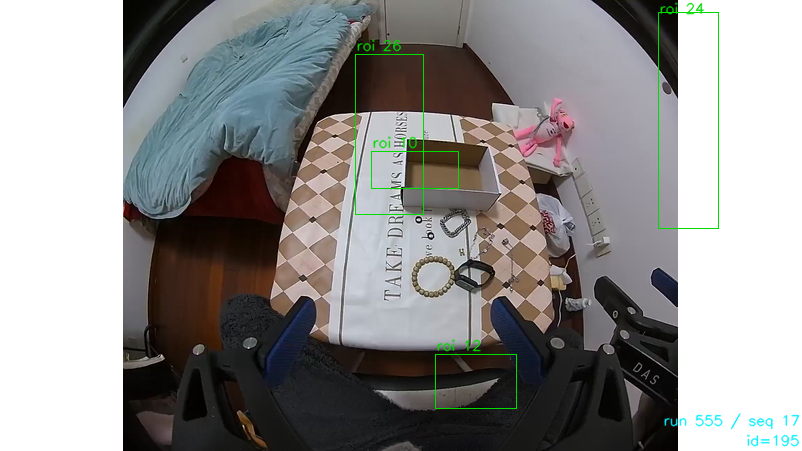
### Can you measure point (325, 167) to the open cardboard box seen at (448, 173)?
27.9cm

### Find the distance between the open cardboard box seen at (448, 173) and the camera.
It's roughly 44.0cm from the lens.

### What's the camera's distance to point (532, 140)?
Its depth is about 79.7cm.

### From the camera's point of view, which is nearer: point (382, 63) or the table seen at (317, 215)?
It looks like the table seen at (317, 215) is nearer.

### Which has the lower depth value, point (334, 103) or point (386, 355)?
I'd say point (386, 355).

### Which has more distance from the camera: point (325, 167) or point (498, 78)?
It's point (498, 78).

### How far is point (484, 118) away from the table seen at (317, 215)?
The distance is about 124.3cm.

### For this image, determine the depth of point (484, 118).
Depth: 114.5cm.

